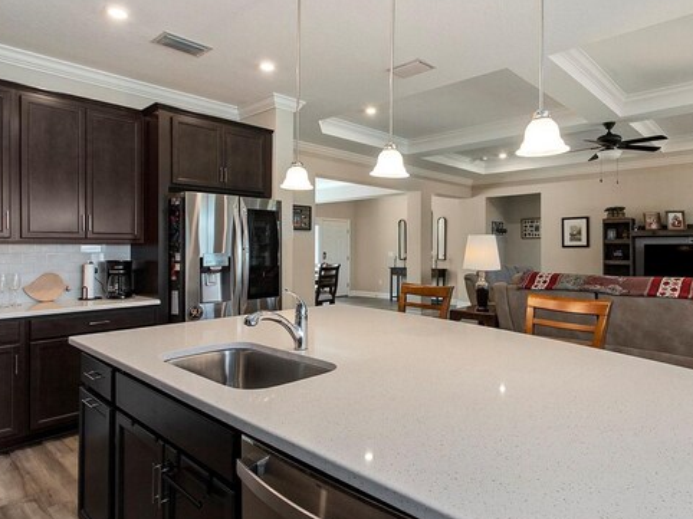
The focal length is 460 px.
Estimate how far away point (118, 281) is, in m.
3.504
